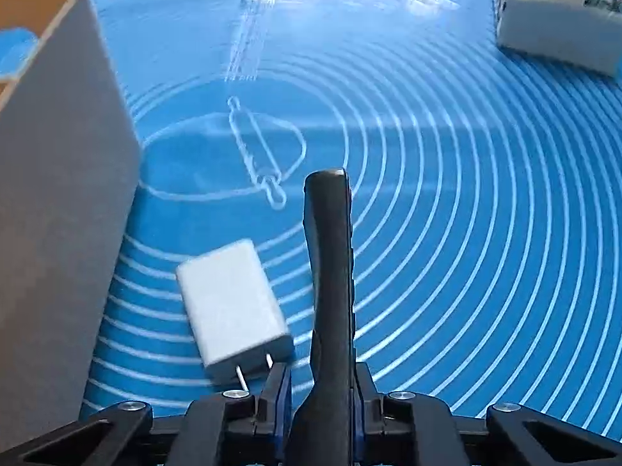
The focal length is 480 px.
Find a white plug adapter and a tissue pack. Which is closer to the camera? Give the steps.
White plug adapter: pixel (236, 308), depth ≈ 17.7 cm
Tissue pack: pixel (558, 3), depth ≈ 24.0 cm
Compare the depths: 17.7 < 24.0
Answer: white plug adapter
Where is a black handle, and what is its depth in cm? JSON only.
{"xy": [329, 277], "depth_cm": 14.8}
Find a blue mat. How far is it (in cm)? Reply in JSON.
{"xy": [482, 212], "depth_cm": 22.1}
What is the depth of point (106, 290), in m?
0.199
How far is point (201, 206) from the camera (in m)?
0.232
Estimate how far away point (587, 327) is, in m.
0.190
